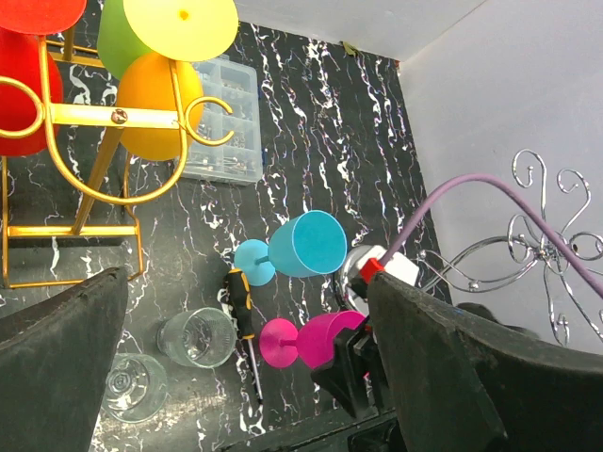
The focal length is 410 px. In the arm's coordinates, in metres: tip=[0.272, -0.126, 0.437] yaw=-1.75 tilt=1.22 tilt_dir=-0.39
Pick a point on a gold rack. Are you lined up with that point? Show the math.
Gold rack: pixel (114, 118)
Spot straight below the gripper: (79, 328)
Error right in the image: about -0.038 m (measured in the arm's xy plane; from this camera angle, the point appears right of the landing spot)
Error up in the image: about 0.104 m
Image right, in the arm's axes = (cos(yaw), sin(yaw)) = (cos(-1.75), sin(-1.75)) = (-0.178, -0.984)
Image up, in the arm's axes = (-sin(yaw), cos(yaw)) = (0.984, -0.178)
Move = error right * image right + error up * image up = -0.038 * (-0.178, -0.984) + 0.104 * (0.984, -0.178) = (0.109, 0.019) m
New position = tip + move = (0.272, -0.126) + (0.109, 0.019) = (0.381, -0.107) m
Distance to move = sqrt(0.109^2 + 0.019^2) = 0.111 m
Lined up (within 0.02 m)? 0.111 >= 0.02, so no
